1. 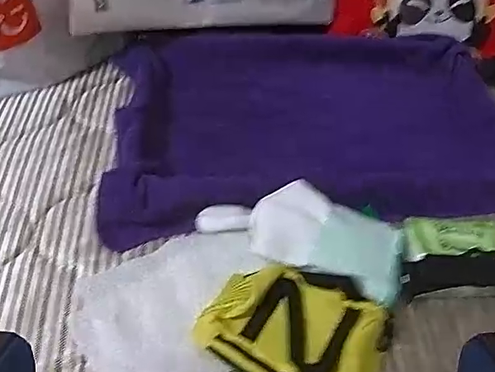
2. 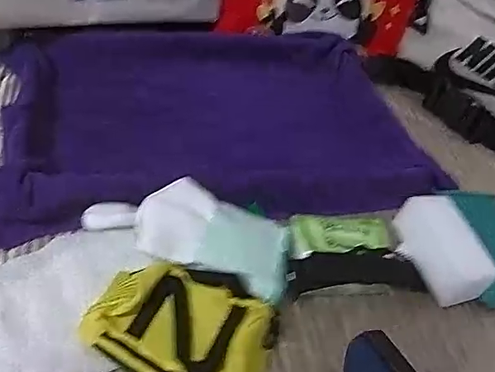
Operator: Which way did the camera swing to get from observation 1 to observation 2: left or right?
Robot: Right.
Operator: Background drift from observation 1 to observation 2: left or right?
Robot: Left.
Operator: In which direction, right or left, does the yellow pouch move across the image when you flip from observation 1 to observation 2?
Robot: Left.
